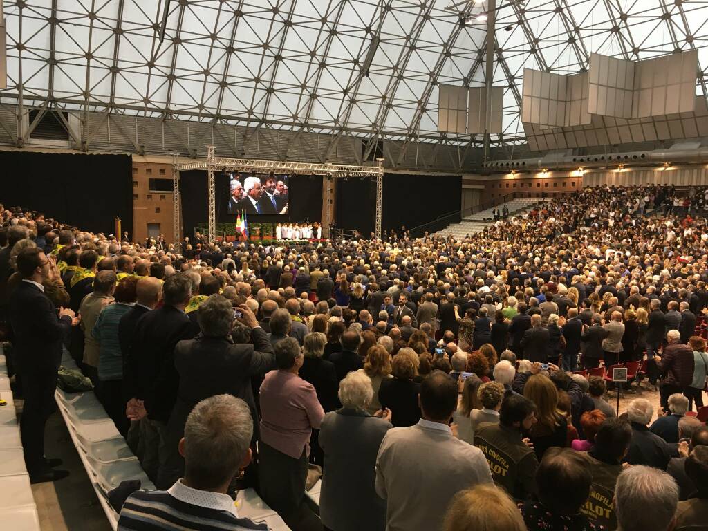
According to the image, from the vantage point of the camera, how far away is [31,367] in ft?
12.3

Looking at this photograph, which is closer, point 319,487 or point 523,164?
point 319,487

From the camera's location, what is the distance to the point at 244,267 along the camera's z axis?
12742 millimetres

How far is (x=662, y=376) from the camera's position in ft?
26.7

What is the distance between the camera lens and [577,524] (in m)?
2.33

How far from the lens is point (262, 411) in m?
3.56

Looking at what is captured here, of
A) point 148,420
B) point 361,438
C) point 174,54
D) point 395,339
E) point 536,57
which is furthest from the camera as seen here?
point 536,57

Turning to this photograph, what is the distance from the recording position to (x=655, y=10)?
1020 inches

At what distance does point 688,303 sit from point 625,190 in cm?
2028

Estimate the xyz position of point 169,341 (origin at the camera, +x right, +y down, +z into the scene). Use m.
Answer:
(-1.16, 0.48, 3.48)

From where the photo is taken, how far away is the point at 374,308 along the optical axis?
10609 millimetres

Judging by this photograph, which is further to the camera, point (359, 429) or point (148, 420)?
point (148, 420)

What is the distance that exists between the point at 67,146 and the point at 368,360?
82.7 feet

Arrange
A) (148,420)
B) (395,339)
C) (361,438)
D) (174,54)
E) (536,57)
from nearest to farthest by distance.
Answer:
(361,438) < (148,420) < (395,339) < (174,54) < (536,57)

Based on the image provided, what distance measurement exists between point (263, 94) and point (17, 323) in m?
25.8

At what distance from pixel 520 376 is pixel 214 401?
12.3 ft

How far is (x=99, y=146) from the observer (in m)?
25.9

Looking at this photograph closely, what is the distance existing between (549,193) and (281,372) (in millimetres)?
35910

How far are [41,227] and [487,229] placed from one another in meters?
24.5

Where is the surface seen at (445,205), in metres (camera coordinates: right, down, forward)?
(6.21, -4.10, 37.34)

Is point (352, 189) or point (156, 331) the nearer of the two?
point (156, 331)

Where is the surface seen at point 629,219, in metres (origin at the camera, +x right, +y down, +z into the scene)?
(12.76, -2.13, 25.50)

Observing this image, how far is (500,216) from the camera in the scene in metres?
35.0
